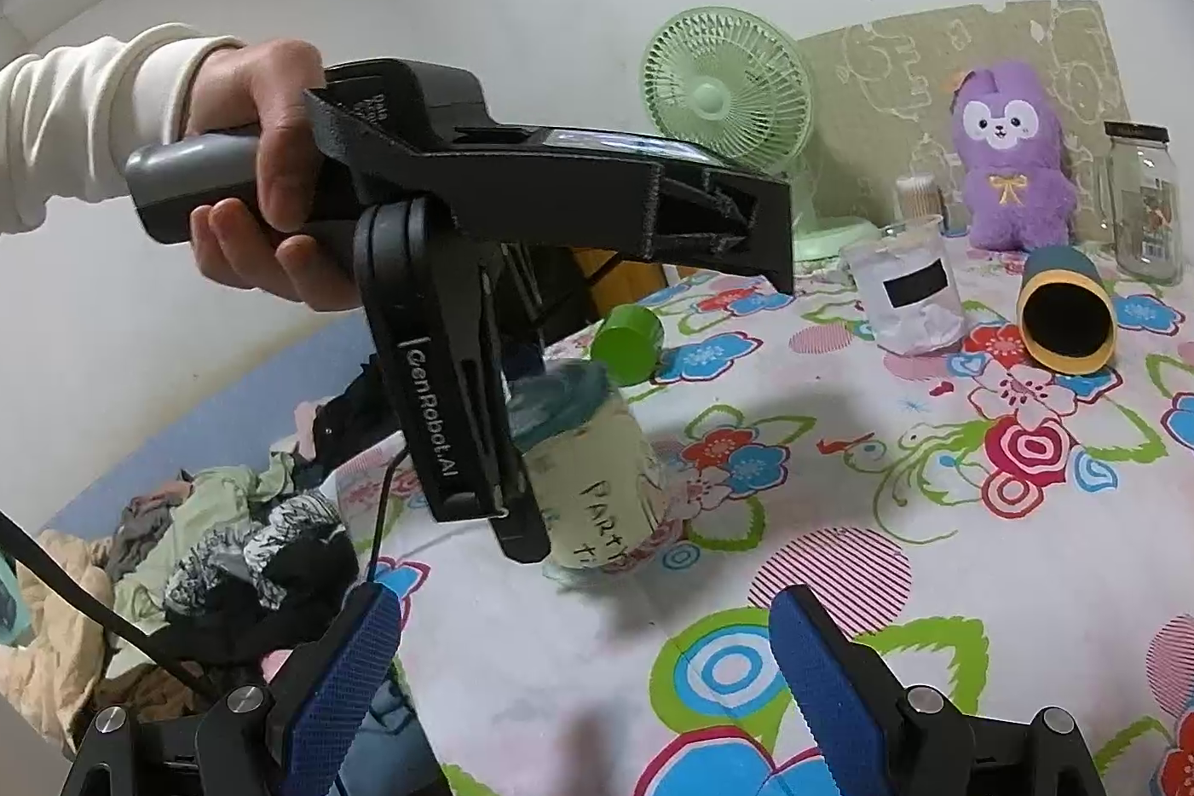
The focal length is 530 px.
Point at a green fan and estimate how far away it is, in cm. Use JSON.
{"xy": [722, 77], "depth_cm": 44.5}
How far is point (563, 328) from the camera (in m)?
1.15
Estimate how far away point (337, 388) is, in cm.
135.9
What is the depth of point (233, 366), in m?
1.22
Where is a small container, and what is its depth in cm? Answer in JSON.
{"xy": [594, 469], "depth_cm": 19.5}
